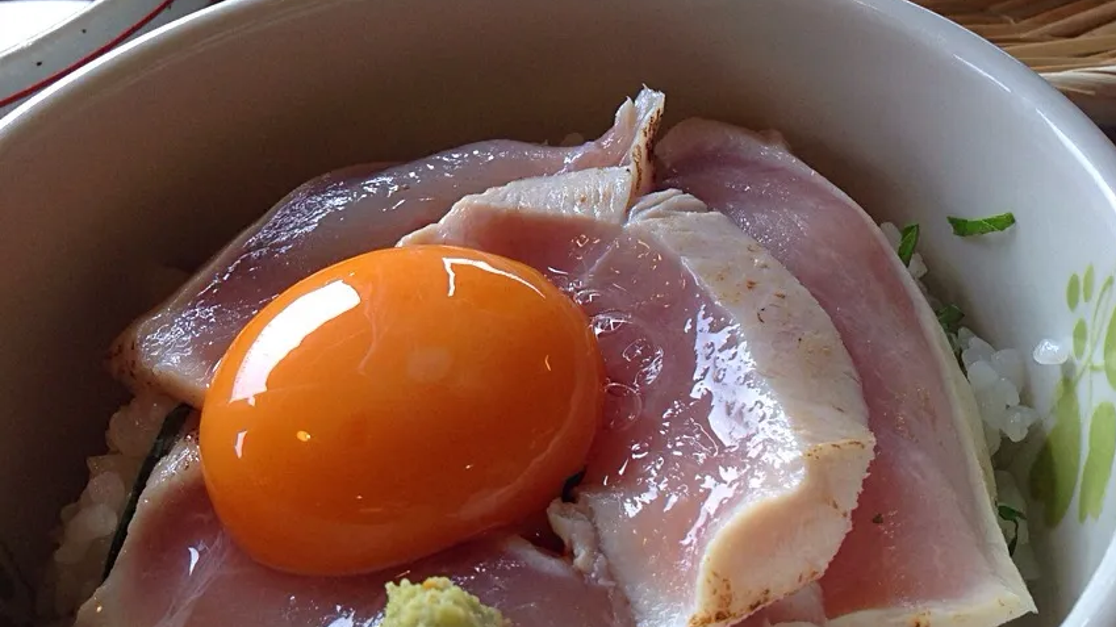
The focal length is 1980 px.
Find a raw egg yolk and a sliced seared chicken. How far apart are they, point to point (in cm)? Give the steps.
Raw egg yolk: at (398, 410), depth ≈ 20.2 cm
Sliced seared chicken: at (334, 239), depth ≈ 23.0 cm
Difference across the image ≈ 1.9 cm
Depth difference = 23.0 − 20.2 = 2.8 cm
Straight-line distance = √(difference across the image² + depth difference²) = √(1.9² + 2.8²) = 3.4 cm
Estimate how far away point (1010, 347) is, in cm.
23.1
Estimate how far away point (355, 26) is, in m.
0.235
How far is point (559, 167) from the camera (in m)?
0.238
